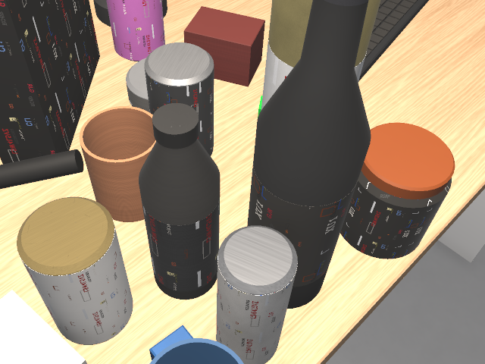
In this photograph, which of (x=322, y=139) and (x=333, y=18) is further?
(x=322, y=139)

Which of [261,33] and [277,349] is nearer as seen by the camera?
[277,349]

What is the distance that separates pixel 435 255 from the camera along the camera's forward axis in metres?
1.60

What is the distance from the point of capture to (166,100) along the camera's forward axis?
18.95 inches

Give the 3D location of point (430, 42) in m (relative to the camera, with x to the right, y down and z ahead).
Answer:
(0.271, -0.201, 0.738)

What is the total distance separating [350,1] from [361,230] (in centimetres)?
26.3

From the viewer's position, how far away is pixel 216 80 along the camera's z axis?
660 mm

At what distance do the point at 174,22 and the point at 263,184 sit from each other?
46.8 centimetres

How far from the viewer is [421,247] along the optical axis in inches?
19.92

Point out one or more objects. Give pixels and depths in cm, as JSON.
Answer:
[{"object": "jar", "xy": [398, 190], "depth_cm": 41.9}, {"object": "box", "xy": [228, 42], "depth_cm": 61.3}]

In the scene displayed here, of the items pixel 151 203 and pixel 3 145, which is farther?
pixel 3 145

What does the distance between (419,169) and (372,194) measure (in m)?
0.04

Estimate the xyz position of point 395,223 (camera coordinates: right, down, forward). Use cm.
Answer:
(13.4, 3.6, 44.4)

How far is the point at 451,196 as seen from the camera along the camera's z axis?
550 millimetres

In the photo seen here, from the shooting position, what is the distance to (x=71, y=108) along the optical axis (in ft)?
1.87

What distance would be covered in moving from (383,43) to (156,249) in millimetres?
468

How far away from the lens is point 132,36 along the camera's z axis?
2.104ft

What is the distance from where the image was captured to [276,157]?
320mm
